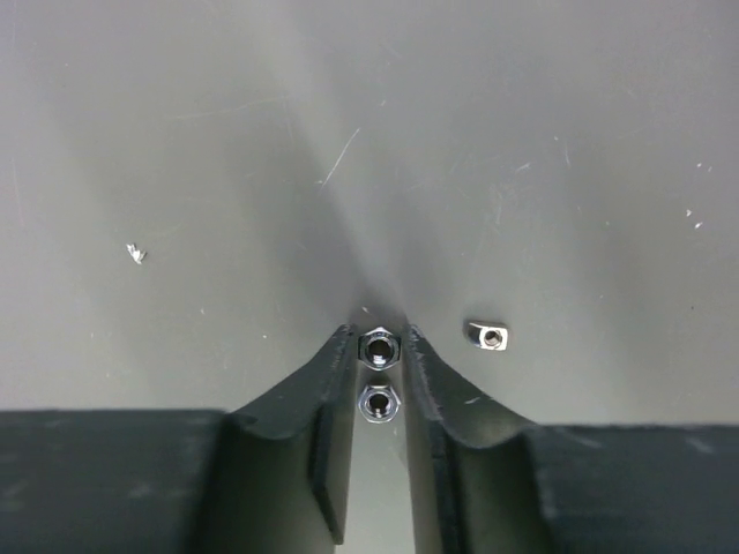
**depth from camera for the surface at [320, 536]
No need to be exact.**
The camera sees the surface at [320, 536] at a depth of 72 millimeters.

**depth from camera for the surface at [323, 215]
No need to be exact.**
The camera sees the surface at [323, 215] at a depth of 144 millimeters.

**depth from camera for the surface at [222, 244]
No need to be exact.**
The camera sees the surface at [222, 244] at a depth of 146 millimeters.

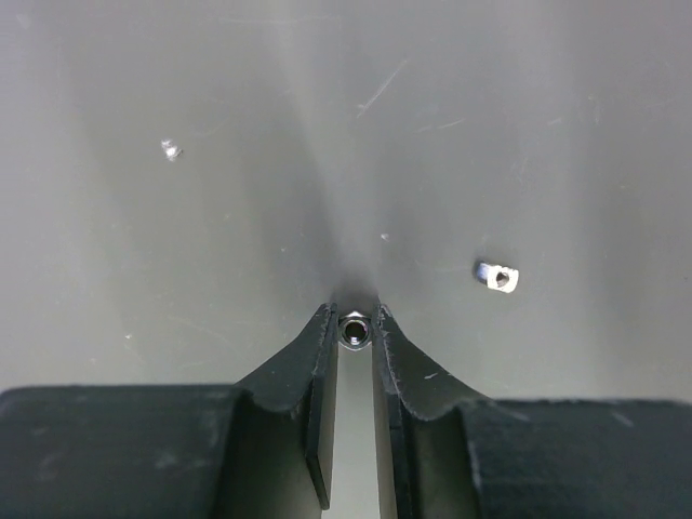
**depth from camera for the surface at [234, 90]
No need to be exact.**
The camera sees the surface at [234, 90] at a depth of 135 millimeters.

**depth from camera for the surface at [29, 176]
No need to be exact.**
The camera sees the surface at [29, 176] at a depth of 141 millimeters.

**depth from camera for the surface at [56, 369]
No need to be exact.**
The camera sees the surface at [56, 369] at a depth of 156 millimeters.

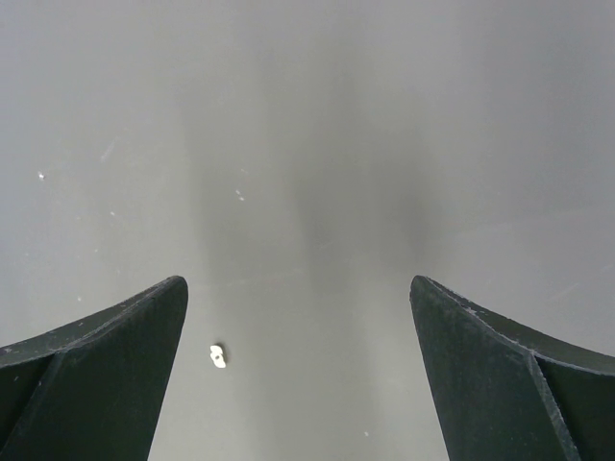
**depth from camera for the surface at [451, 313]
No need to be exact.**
The camera sees the surface at [451, 313] at a depth of 109 millimeters.

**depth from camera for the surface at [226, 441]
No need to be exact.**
The camera sees the surface at [226, 441] at a depth of 278 millimeters.

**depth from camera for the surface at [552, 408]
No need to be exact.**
The camera sees the surface at [552, 408] at a depth of 65 millimeters.

